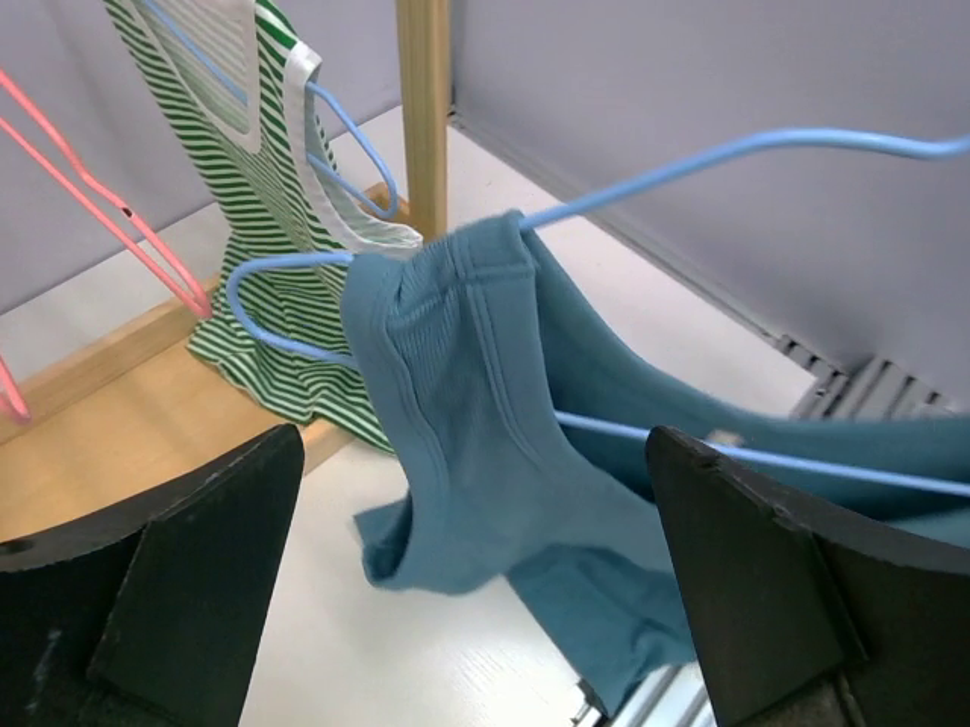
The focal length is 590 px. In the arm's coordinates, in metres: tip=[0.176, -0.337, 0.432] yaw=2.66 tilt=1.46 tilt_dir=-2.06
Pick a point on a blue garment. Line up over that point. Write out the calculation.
Blue garment: at (429, 333)
Going straight down, the gripper lands at: (444, 668)
Gap right in the image ≈ -0.015 m
Gap up in the image ≈ 0.044 m
Image right, in the arm's axes = (cos(yaw), sin(yaw)) = (cos(2.66), sin(2.66)) = (-0.886, 0.463)
Image up, in the arm's axes = (-sin(yaw), cos(yaw)) = (-0.463, -0.886)
Move = gap right × image right + gap up × image up = -0.015 × (-0.886, 0.463) + 0.044 × (-0.463, -0.886) = (-0.007, -0.046) m
Goal = tip + move = (0.176, -0.337) + (-0.007, -0.046) = (0.169, -0.383) m
Distance to move = √((-0.007)² + (-0.046)²) = 0.047 m
Lined up to begin with (within 0.02 m)? 0.047 ≥ 0.02, so no
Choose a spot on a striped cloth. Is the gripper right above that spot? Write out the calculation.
Striped cloth: at (240, 143)
Going straight down, the gripper lands at: (444, 668)
Gap right in the image ≈ -0.155 m
Gap up in the image ≈ 0.275 m
Image right, in the arm's axes = (cos(yaw), sin(yaw)) = (cos(2.66), sin(2.66)) = (-0.886, 0.463)
Image up, in the arm's axes = (-sin(yaw), cos(yaw)) = (-0.463, -0.886)
Move = gap right × image right + gap up × image up = -0.155 × (-0.886, 0.463) + 0.275 × (-0.463, -0.886) = (0.010, -0.315) m
Goal = tip + move = (0.176, -0.337) + (0.010, -0.315) = (0.186, -0.652) m
Distance to move = √(0.010² + (-0.315)²) = 0.315 m
Lined up (within 0.02 m)? 0.315 ≥ 0.02, so no
